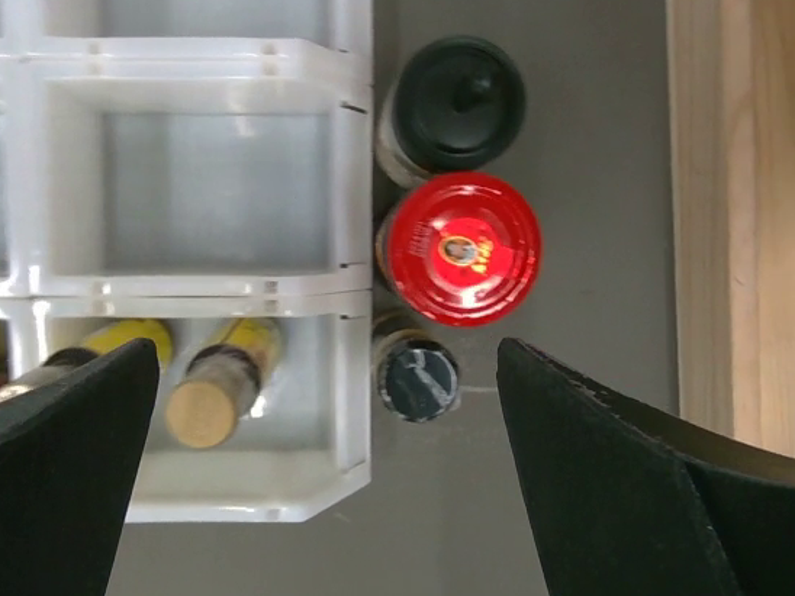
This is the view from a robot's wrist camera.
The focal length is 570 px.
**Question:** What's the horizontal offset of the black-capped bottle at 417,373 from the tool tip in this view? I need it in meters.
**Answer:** right 0.040

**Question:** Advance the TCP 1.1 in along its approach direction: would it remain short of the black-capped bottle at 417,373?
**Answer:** Yes.

